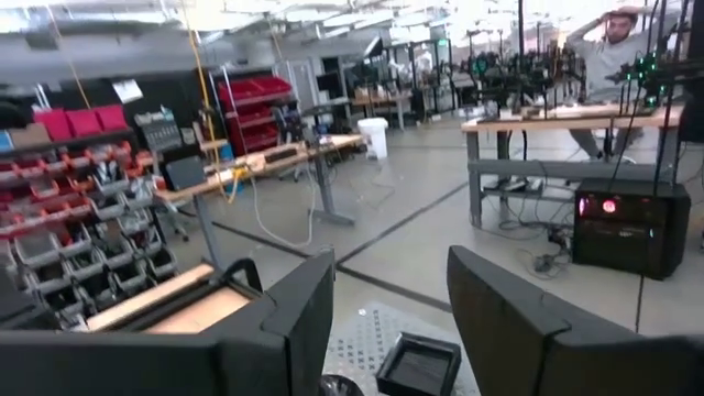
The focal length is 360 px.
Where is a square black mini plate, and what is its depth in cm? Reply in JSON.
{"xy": [419, 369], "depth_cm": 32.4}
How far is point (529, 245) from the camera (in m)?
2.460
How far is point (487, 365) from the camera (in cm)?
8.0
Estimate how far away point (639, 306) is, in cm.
174.1
